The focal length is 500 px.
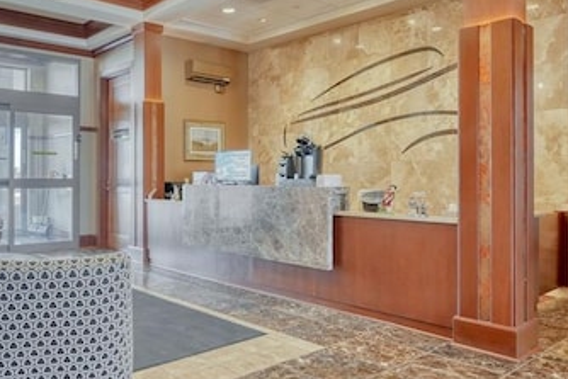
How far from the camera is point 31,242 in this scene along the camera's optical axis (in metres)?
7.24

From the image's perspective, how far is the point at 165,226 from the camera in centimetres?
631

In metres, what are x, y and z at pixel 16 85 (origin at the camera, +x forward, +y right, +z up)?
(7.07, -4.11, 1.59)

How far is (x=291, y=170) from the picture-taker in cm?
514

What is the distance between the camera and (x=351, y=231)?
455cm

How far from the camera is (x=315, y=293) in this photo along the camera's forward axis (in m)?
4.84

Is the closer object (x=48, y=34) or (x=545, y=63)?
(x=545, y=63)

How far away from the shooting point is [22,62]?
716 cm

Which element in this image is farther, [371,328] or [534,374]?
[371,328]

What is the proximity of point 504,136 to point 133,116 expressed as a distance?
4.83 metres

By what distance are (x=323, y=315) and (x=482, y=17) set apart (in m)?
2.57

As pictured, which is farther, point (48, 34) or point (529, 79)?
point (48, 34)

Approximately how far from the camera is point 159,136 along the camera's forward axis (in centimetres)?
663

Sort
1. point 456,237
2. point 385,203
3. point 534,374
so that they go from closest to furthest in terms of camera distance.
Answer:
point 534,374 < point 456,237 < point 385,203

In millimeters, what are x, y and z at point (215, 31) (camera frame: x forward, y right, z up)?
(7205, -1029, 2310)

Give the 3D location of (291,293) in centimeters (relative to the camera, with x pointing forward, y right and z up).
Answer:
(503, 4, -100)

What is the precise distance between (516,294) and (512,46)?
1589 mm

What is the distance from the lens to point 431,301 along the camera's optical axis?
13.4 ft

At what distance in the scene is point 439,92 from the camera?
6.14m

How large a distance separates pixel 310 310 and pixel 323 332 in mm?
635

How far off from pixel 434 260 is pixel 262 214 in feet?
5.52

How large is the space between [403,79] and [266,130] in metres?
2.42

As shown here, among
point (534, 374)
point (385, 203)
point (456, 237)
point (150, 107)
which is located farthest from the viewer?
point (150, 107)
